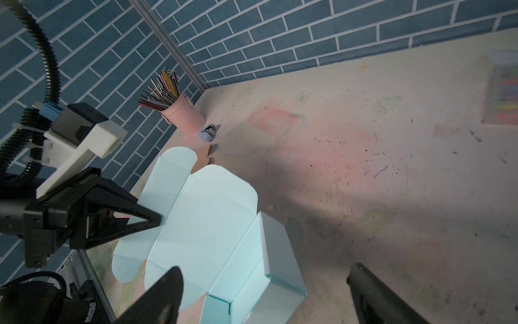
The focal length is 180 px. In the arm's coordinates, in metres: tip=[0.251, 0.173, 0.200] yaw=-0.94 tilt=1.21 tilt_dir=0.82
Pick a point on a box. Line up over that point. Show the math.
Box: at (227, 245)
Spot straight below the gripper: (331, 308)
Gap right in the image ≈ -0.109 m
Gap up in the image ≈ 0.065 m
Image right, in the arm's axes = (cos(yaw), sin(yaw)) = (cos(-0.94), sin(-0.94)) = (0.590, -0.808)
Image up, in the arm's axes = (-sin(yaw), cos(yaw)) = (0.808, 0.590)
Move = gap right × image right + gap up × image up = -0.109 × (0.590, -0.808) + 0.065 × (0.808, 0.590) = (-0.012, 0.126) m
Target = tip + move = (0.251, 0.173) + (-0.012, 0.126) = (0.239, 0.299) m
Distance to move = √((-0.012)² + 0.126²) = 0.127 m
Lined up to begin with (within 0.02 m)? 0.127 ≥ 0.02, so no
